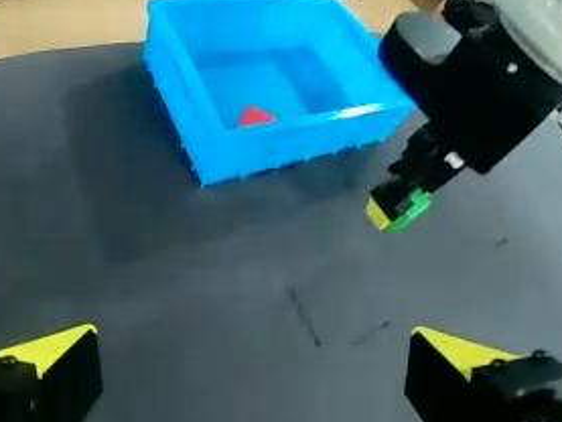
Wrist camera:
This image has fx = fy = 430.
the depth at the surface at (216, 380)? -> From the viewpoint of this photo, the surface at (216, 380) is 26.4 cm away.
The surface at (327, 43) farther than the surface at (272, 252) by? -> Seen from the camera, the surface at (327, 43) lies further off than the surface at (272, 252) by about 13.4 cm.
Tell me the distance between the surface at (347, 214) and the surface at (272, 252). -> Measured in 3D, the distance from the surface at (347, 214) to the surface at (272, 252) is 8.7 cm.
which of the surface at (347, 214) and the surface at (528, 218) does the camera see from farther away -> Of the surface at (347, 214) and the surface at (528, 218), the camera is farther from the surface at (528, 218).
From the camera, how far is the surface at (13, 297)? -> By my estimate, the surface at (13, 297) is 24.0 cm from the camera.
